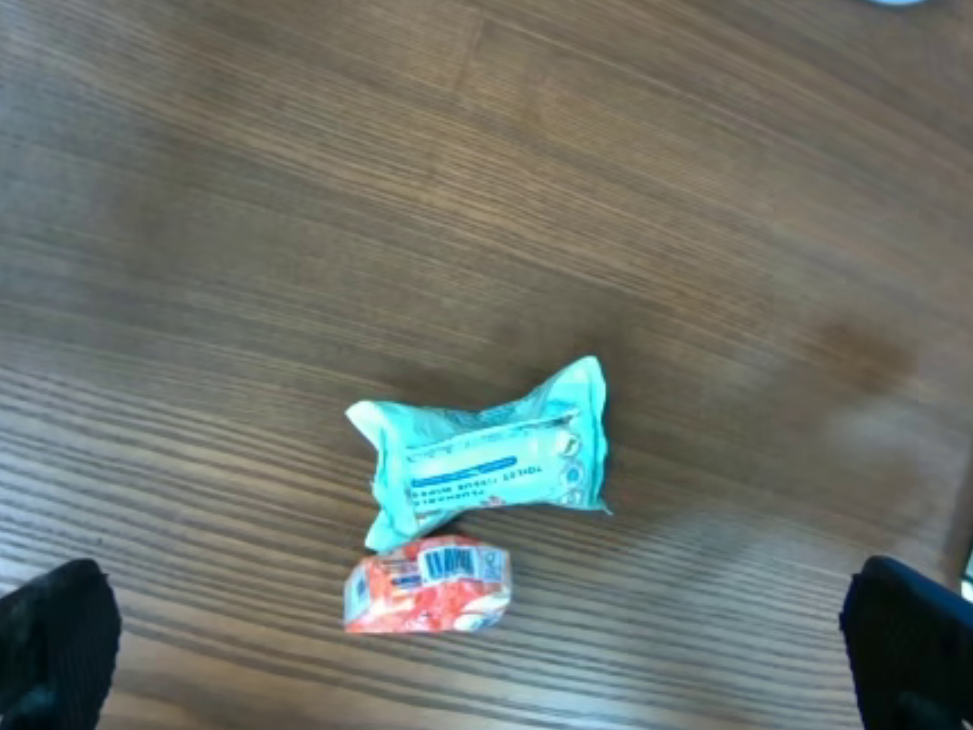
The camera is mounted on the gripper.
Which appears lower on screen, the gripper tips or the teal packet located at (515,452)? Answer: the gripper tips
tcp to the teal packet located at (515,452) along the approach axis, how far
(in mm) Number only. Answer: 209
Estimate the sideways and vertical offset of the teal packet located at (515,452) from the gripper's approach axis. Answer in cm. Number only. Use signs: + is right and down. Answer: +1.4, +12.2
